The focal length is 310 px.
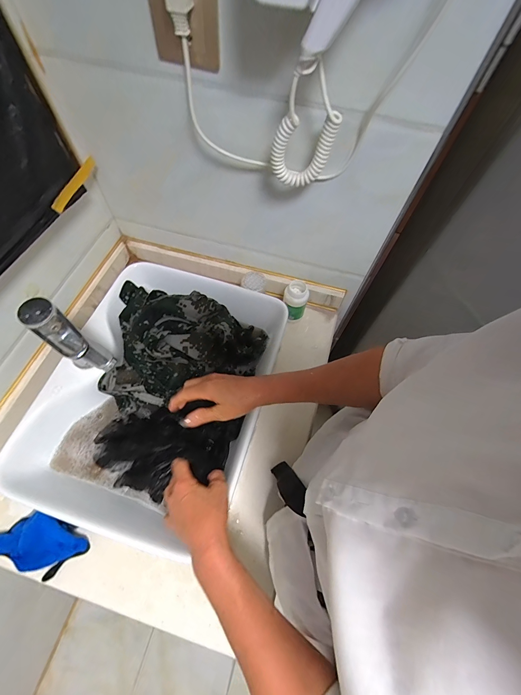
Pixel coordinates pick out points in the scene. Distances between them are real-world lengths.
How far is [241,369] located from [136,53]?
497 millimetres

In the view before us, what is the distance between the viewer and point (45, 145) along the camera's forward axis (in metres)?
0.466

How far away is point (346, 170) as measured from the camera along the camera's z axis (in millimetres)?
487

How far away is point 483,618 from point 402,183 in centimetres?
53.3

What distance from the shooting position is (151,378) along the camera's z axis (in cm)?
55.2

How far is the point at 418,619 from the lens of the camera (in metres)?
0.179

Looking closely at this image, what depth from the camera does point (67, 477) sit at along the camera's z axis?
0.523 m

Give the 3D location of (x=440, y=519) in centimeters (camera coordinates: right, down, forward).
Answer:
(11.5, 11.0, 19.5)

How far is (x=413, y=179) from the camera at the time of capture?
476 mm

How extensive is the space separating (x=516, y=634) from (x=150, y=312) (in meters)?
0.527

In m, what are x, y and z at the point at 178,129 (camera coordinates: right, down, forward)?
(-0.133, -0.352, 0.495)

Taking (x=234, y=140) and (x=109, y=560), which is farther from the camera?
(x=109, y=560)

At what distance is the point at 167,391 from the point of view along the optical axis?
58.4 centimetres

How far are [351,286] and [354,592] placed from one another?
0.611m

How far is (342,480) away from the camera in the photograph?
0.264 metres

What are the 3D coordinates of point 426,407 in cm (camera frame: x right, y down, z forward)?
(14.4, 5.2, 26.6)

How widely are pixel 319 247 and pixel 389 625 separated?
1.961 feet

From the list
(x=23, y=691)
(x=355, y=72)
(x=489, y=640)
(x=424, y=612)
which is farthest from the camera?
(x=23, y=691)

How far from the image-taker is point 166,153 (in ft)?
1.760

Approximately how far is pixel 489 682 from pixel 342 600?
9.0 cm

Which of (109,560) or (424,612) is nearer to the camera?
(424,612)

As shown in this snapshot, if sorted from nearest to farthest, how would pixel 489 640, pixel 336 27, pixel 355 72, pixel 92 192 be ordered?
pixel 489 640, pixel 336 27, pixel 355 72, pixel 92 192

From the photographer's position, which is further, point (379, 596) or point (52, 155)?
point (52, 155)
